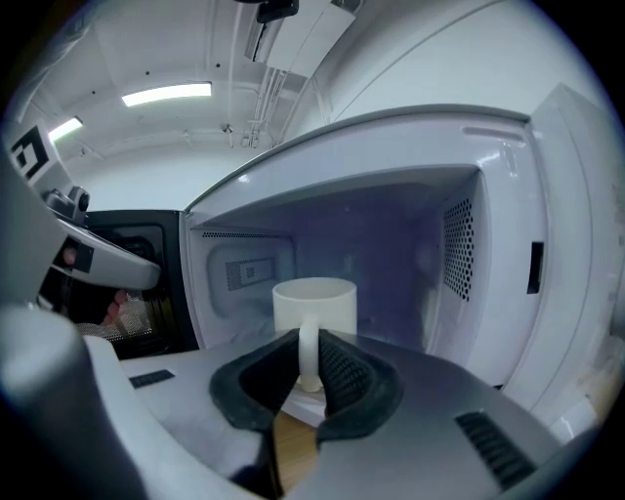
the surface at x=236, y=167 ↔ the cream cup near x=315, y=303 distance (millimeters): 3032
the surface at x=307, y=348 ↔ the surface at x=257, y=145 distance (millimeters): 3285
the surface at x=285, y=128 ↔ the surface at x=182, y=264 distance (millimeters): 2875
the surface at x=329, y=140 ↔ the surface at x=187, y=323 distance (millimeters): 273
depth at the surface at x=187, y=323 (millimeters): 168
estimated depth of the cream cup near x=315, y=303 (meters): 0.109
